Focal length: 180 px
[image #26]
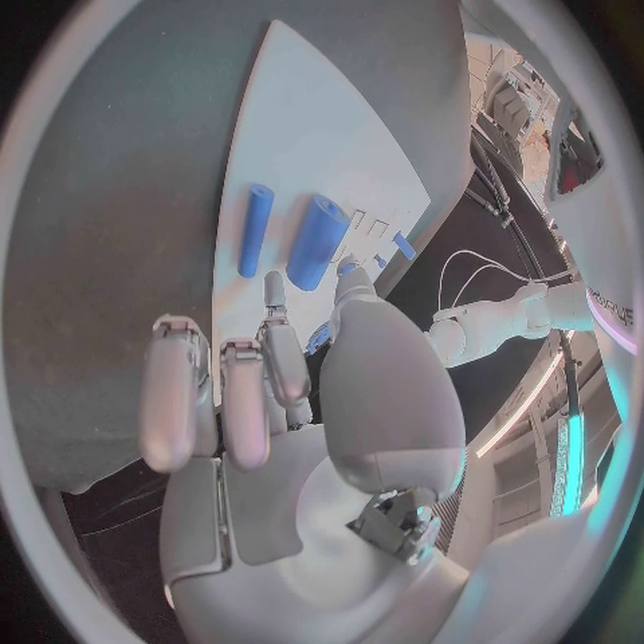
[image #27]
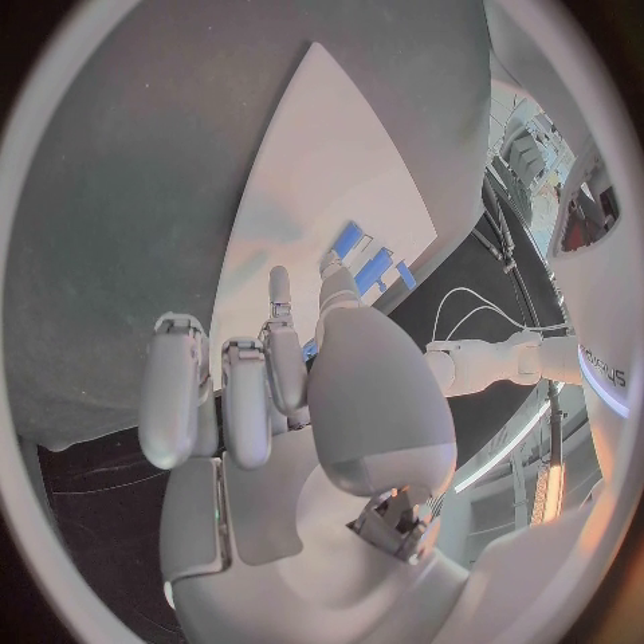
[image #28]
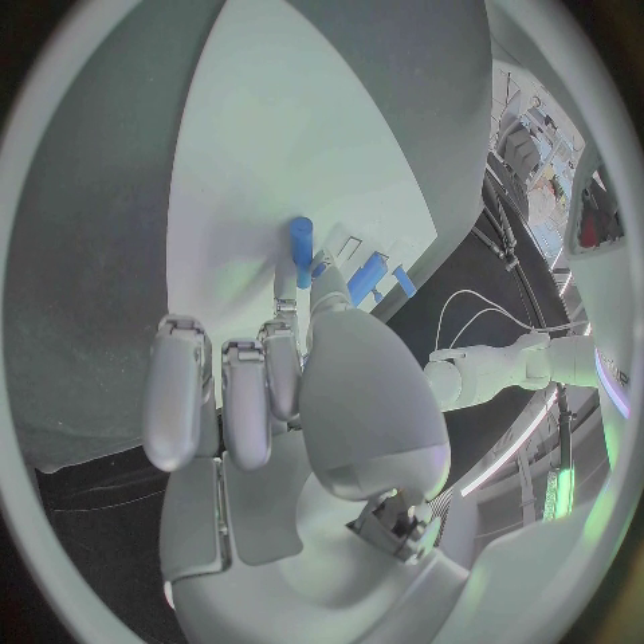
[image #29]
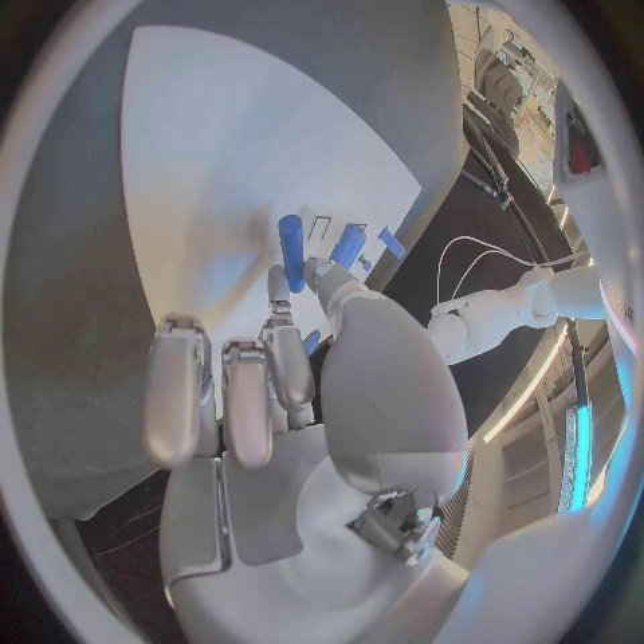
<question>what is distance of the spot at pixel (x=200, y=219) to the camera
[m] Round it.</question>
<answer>0.08 meters or so.</answer>
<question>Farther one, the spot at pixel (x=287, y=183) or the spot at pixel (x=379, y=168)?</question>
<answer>That's the spot at pixel (x=379, y=168).</answer>
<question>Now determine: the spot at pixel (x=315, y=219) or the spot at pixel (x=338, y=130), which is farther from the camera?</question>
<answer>The spot at pixel (x=315, y=219) is the more distant one.</answer>
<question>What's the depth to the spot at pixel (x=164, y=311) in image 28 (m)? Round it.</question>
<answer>It's about 0.10 meters away.</answer>
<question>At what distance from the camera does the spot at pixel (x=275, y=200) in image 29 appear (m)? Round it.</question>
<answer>Approximately 0.11 meters.</answer>
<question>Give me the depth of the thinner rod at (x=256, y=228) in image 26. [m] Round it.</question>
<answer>0.10 meters or so.</answer>
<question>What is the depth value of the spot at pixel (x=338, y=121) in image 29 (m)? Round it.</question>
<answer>Roughly 0.09 meters from the viewpoint.</answer>
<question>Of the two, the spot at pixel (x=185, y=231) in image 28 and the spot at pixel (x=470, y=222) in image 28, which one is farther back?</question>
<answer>The spot at pixel (x=470, y=222) in image 28 is further.</answer>
